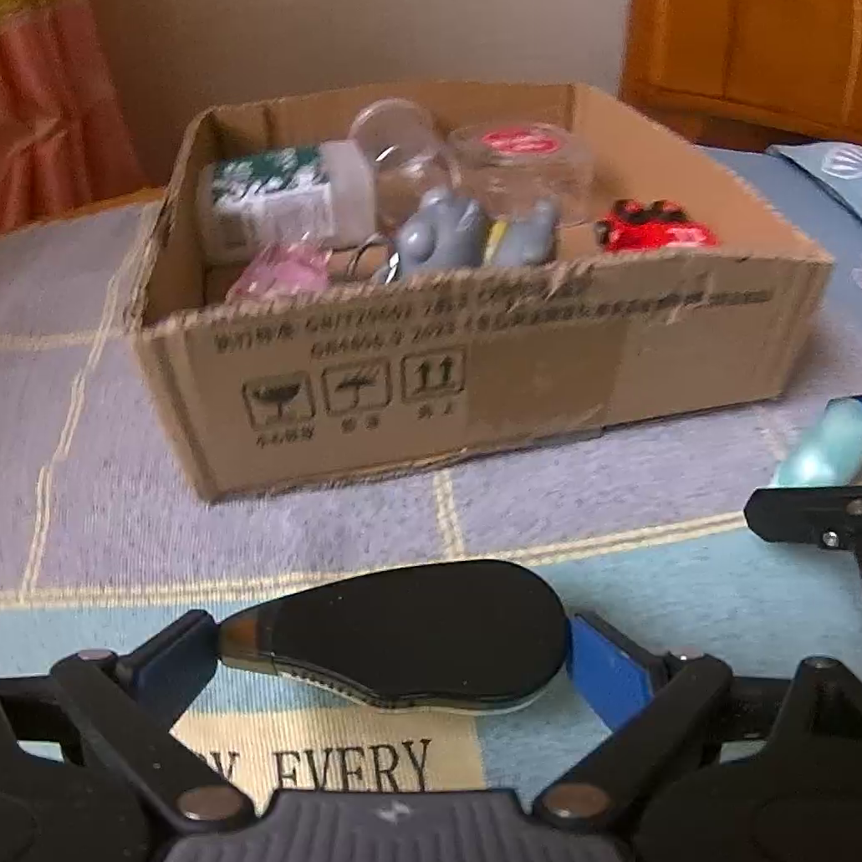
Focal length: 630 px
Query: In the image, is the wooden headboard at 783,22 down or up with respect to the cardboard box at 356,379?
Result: Up.
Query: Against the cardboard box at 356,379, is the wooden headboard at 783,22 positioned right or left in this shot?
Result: Right.
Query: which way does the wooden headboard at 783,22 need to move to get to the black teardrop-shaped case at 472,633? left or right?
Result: Left.
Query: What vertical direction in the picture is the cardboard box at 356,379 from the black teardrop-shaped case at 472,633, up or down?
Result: Up.
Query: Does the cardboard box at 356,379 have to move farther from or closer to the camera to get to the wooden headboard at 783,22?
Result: Farther.
